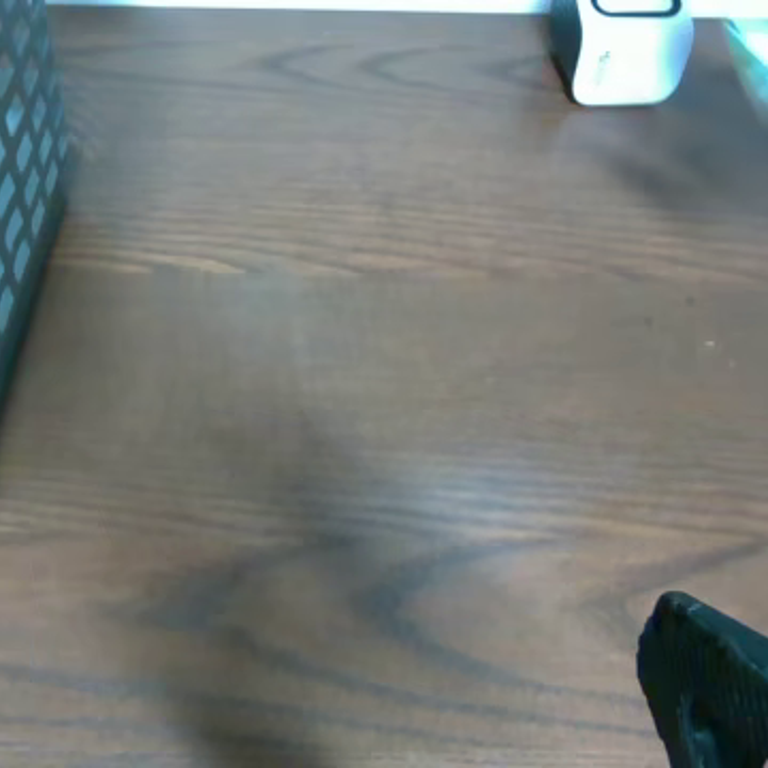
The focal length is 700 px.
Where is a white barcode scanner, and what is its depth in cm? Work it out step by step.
Position in the image: (617, 39)
Endpoints: (553, 53), (688, 53)
Apparent span = 688 − 553 = 135 px
Physical span ≈ 10.3 cm
Distance from the camera = focal length × physical span / apparent span = 700 × 10.3 / 135 = 53.4 cm
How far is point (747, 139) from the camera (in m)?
0.546
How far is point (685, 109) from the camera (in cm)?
56.7
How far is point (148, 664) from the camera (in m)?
0.312
